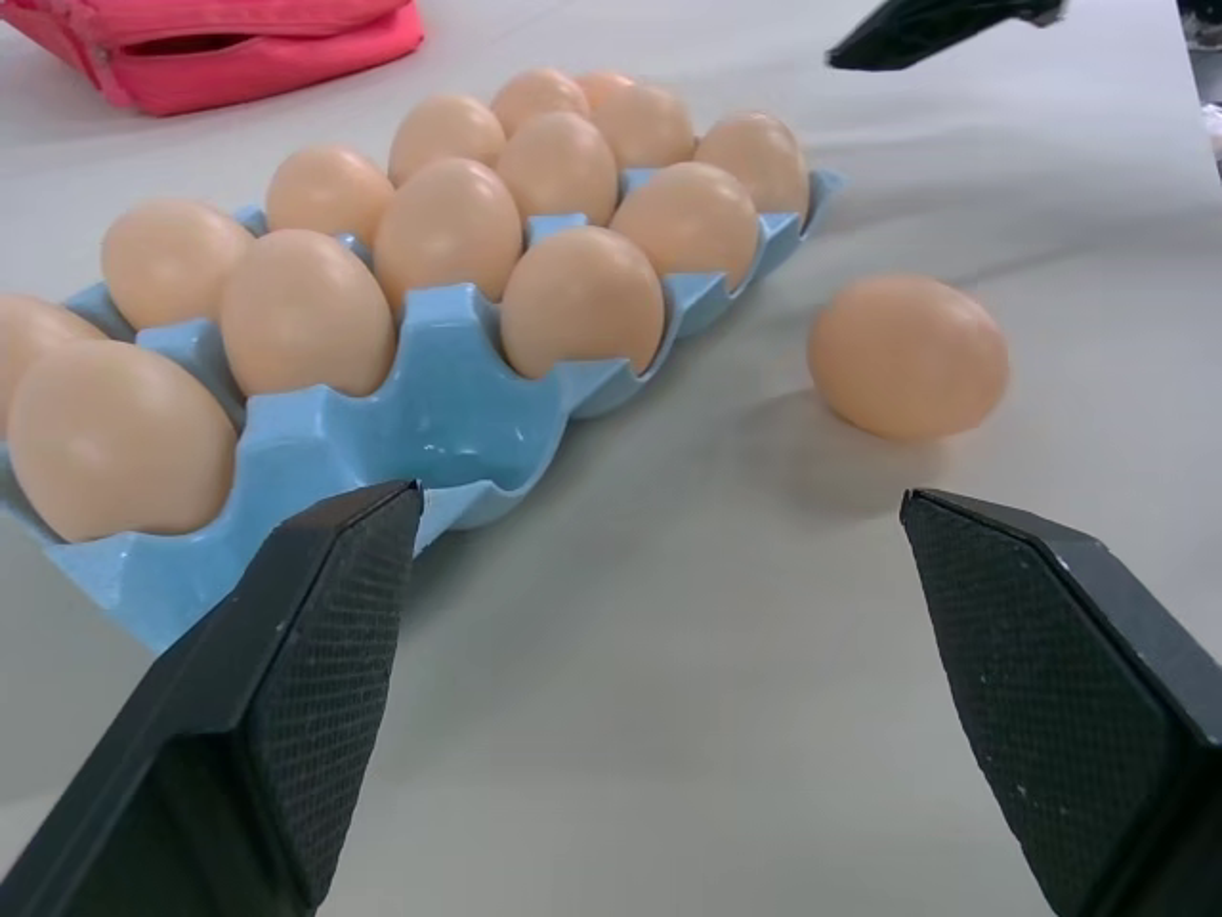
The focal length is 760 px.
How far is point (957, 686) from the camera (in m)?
0.090
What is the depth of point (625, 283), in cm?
16.6
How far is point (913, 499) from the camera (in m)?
0.103
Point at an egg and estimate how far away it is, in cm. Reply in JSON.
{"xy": [905, 354], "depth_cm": 16.6}
